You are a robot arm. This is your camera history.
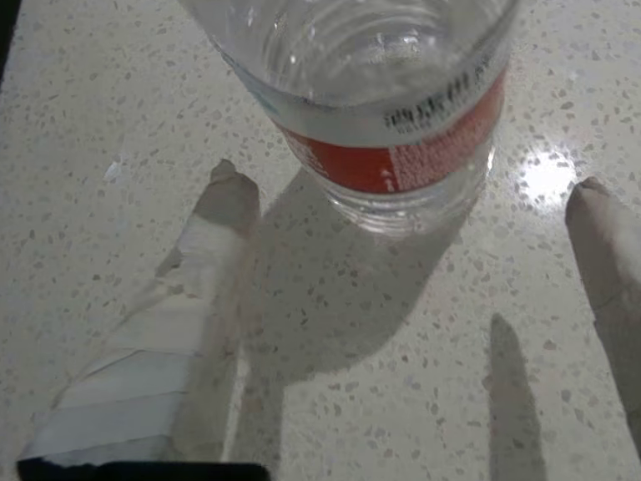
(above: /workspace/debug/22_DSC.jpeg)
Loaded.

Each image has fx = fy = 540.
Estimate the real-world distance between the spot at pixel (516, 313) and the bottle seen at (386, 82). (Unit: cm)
around 12.0 centimetres
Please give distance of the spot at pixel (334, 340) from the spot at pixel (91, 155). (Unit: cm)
around 13.7 centimetres
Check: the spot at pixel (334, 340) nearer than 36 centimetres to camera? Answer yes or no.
yes
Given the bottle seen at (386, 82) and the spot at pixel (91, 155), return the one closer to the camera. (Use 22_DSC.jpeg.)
the bottle seen at (386, 82)
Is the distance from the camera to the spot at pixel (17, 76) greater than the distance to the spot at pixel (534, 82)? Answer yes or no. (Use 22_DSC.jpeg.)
yes
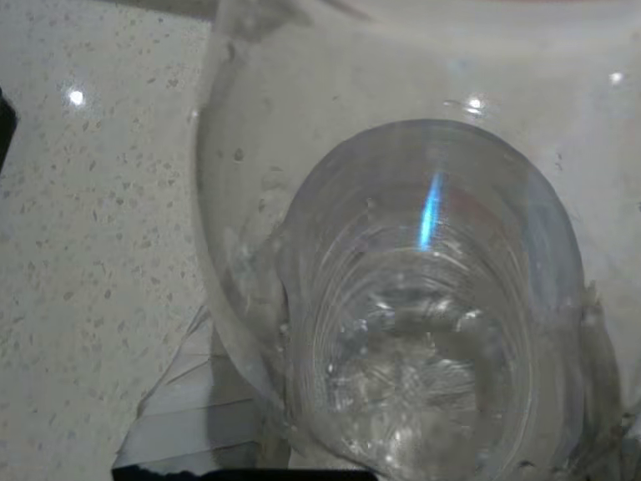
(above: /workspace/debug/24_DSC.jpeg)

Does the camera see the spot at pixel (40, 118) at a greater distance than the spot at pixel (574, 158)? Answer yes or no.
yes
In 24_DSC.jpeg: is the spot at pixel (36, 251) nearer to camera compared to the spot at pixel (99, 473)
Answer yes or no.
no
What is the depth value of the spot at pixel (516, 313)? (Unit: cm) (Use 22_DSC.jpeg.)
around 18.4 centimetres
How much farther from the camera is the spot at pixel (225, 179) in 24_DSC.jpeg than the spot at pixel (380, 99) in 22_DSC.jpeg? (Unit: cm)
11.9 centimetres
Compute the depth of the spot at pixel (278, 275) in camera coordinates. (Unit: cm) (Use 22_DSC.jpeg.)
around 21.0 centimetres
